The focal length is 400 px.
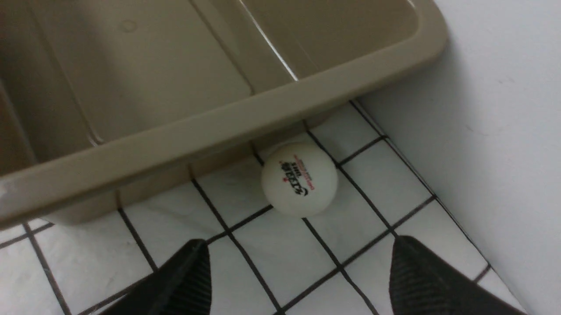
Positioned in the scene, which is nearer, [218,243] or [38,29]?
[218,243]

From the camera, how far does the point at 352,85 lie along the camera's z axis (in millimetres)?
159

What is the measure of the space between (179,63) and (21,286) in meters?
0.152

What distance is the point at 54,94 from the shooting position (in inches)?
8.91

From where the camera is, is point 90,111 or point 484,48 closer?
point 484,48

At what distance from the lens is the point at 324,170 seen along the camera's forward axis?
0.651 feet

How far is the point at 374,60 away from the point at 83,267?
0.162 meters

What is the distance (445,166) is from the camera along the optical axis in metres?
0.236

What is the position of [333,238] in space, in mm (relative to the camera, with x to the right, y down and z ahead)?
(25, 41, 221)

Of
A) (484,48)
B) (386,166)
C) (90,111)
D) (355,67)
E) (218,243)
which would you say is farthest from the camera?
(386,166)

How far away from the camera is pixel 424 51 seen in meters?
0.177

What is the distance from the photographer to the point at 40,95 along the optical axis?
0.224m

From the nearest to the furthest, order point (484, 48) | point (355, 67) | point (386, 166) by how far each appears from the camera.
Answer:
point (355, 67)
point (484, 48)
point (386, 166)

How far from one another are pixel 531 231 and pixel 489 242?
0.030 m

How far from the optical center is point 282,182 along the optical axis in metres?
0.195

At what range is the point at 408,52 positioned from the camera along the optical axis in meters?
0.175

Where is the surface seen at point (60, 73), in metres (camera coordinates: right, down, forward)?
(-0.134, -0.054, 0.234)

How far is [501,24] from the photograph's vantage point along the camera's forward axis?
17.3cm

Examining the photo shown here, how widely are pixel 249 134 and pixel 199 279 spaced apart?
2.20 inches

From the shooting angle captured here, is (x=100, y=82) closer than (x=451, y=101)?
No

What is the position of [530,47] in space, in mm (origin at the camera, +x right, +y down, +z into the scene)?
(101, -49, 167)

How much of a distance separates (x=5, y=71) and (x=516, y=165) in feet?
0.920

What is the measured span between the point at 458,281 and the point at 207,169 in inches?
5.95
